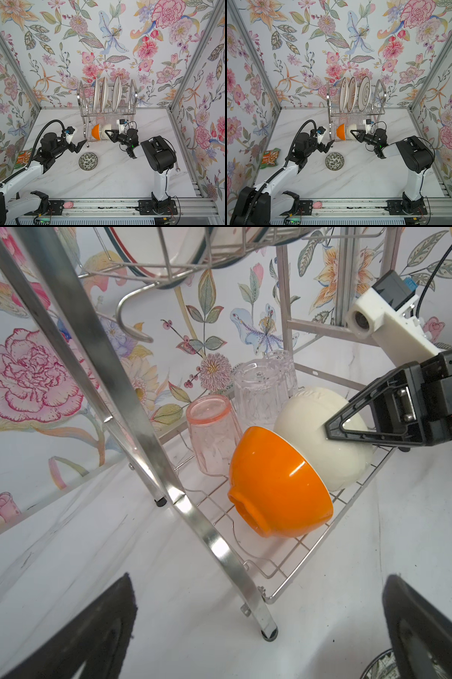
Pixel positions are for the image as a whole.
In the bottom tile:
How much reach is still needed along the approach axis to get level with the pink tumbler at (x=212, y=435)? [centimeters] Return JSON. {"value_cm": 21.7}
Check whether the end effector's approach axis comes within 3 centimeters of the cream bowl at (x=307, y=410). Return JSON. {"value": false}
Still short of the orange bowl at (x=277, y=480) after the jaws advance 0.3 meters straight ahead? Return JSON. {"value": false}
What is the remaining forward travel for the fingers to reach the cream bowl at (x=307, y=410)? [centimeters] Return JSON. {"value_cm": 17.6}
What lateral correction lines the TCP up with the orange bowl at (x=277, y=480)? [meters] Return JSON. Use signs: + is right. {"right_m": 0.018}
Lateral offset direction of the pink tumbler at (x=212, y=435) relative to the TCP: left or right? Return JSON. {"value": "left"}
